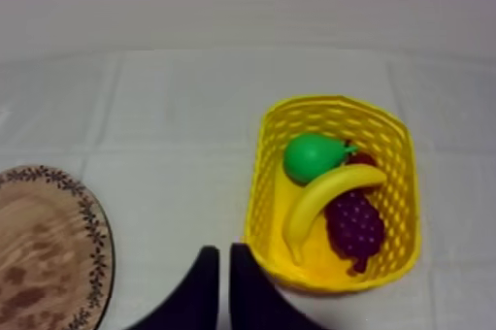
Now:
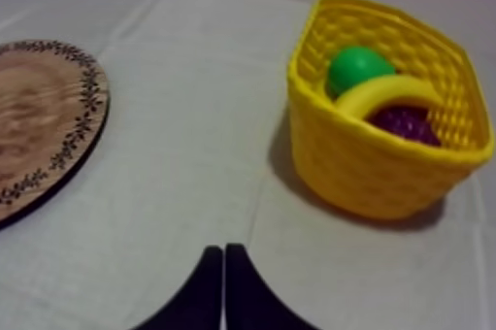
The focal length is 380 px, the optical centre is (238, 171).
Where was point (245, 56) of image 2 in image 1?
[209, 145]
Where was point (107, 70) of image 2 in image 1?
[96, 192]
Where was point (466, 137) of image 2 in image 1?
[403, 223]
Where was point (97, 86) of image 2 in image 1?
[96, 218]
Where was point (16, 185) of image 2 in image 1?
[71, 325]
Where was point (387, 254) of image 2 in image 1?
[343, 319]
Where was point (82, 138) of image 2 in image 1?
[103, 275]
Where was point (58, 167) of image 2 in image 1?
[95, 305]
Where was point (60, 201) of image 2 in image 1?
[106, 329]
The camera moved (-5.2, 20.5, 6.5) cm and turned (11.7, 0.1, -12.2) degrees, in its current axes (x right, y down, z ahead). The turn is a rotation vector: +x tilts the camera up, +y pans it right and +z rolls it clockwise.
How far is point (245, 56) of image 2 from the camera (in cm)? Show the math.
In image 1: (209, 145)
Lens distortion: small
Without the rotation = (209, 145) rotated by (-11.7, -0.1, 12.2) degrees = (206, 217)
Shift in y = 217 − 56 = 161 px
Pixels from centre = 217 − 171 = 46 px
Depth = (focal length × move down − pixels from centre × move ahead) ÷ shift = (380 × 20.5 − 46 × 6.5) ÷ 161 = (7790 − 299) ÷ 161 = 7491 ÷ 161 = 46.5 cm
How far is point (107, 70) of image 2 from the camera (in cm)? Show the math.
In image 1: (96, 192)
Lens distortion: too large to triangulate
Estimated depth ≈ 42.0 cm
